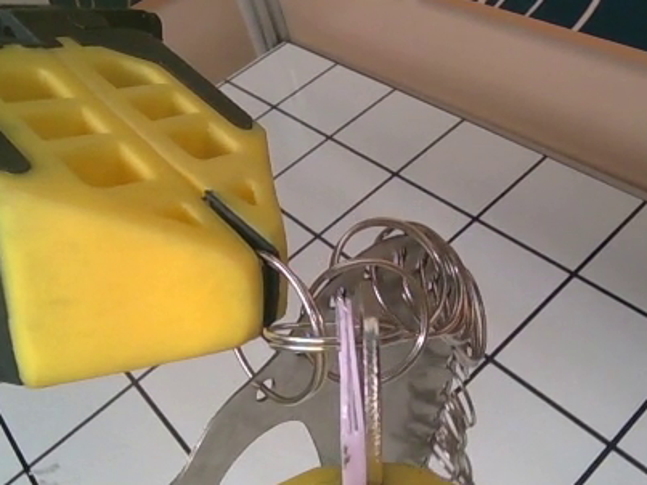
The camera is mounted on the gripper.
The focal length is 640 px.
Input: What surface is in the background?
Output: It is a white tiled surface with dark grout lines.
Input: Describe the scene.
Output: A chunky yellow object with black parts and recessed pockets fills the left side of the view. Beside it is a flat grey metal piece with many metal rings looped through it, and a thin lilac strip stands in front. Behind them is a white tiled surface with dark grout lines, with a beige surface beyond it.
Input: If I drew a straight line from the spot at 209,61 to the point seen at 350,432, how long would it be?
Output: about 0.831 m
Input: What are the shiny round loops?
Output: Metal rings
